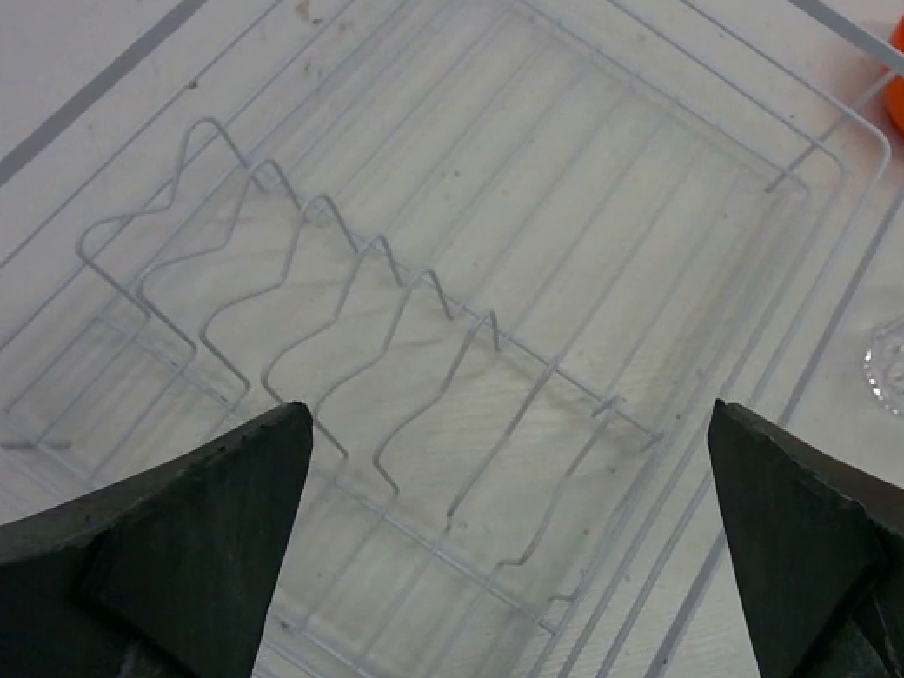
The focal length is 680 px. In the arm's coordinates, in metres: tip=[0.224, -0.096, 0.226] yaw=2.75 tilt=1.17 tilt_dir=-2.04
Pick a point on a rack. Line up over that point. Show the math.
Rack: at (485, 235)
Where the gripper would land: (449, 519)
Gap right in the picture ≈ 0.015 m
Gap up in the picture ≈ 0.160 m
Picture right, in the arm's axes = (cos(yaw), sin(yaw)) = (cos(2.75), sin(2.75)) = (-0.924, 0.382)
Picture up, in the arm's axes = (-sin(yaw), cos(yaw)) = (-0.382, -0.924)
Move = gap right * picture right + gap up * picture up = 0.015 * (-0.924, 0.382) + 0.160 * (-0.382, -0.924) = (-0.075, -0.142) m
Target = tip + move = (0.224, -0.096) + (-0.075, -0.142) = (0.149, -0.238) m
Distance to move = sqrt((-0.075)^2 + (-0.142)^2) = 0.161 m
Lined up already (within 0.02 m)? 0.161 >= 0.02, so no
